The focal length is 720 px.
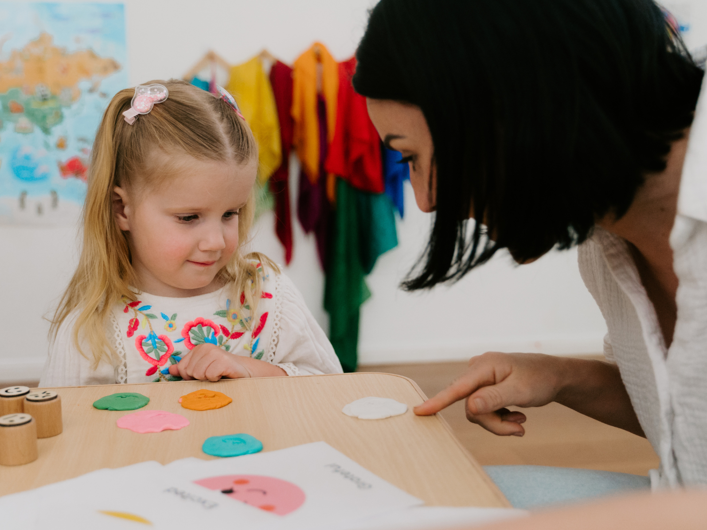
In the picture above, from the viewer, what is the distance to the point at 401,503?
1.87 ft

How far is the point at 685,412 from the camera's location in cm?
73

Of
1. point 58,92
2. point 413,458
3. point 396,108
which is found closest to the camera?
point 413,458

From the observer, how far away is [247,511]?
552 millimetres

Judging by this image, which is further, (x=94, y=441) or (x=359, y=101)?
(x=359, y=101)

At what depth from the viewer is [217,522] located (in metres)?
0.53

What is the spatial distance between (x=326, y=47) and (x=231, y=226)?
175 centimetres

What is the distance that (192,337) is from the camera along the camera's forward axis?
1301 mm

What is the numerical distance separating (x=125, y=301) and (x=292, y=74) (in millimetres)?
1699

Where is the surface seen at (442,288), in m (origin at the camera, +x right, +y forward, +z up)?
(0.36, 2.97, -0.10)

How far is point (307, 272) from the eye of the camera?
2955 millimetres

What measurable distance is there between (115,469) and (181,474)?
0.21 feet

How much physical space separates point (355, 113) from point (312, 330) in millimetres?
1554

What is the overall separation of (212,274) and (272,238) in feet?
5.28

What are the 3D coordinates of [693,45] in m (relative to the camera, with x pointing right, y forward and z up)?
(1.43, 3.13, 0.93)

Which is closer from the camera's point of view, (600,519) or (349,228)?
(600,519)

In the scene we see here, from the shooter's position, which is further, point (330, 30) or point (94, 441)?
point (330, 30)

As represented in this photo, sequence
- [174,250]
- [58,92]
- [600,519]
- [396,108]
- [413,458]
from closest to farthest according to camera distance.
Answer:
[600,519] → [413,458] → [396,108] → [174,250] → [58,92]

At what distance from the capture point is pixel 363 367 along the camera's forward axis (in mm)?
3012

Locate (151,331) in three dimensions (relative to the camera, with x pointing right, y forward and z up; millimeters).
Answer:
(-365, 1285, -120)

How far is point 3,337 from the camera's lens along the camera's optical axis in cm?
277

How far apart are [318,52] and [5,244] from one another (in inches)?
56.4

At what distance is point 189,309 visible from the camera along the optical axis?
1321 millimetres
